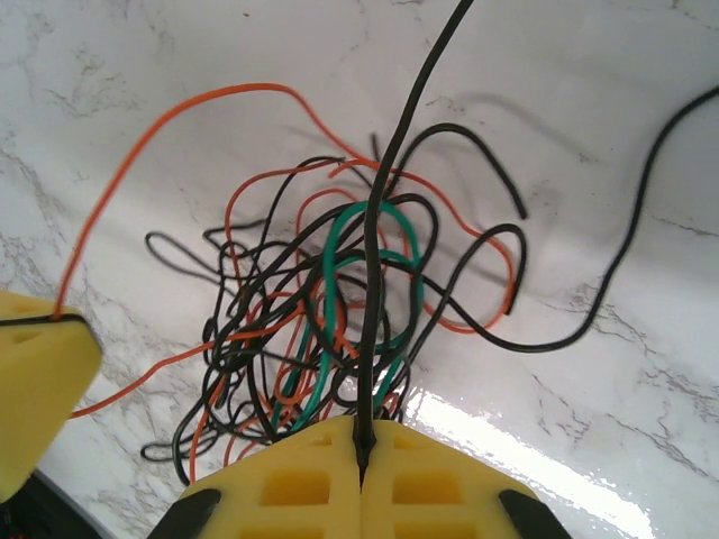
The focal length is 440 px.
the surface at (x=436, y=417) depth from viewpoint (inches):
7.3
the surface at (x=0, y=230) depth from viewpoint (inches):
12.0
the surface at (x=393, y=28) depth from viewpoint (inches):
6.9
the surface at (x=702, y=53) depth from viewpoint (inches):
5.3
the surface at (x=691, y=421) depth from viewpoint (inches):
5.8
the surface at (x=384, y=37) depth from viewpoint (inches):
7.0
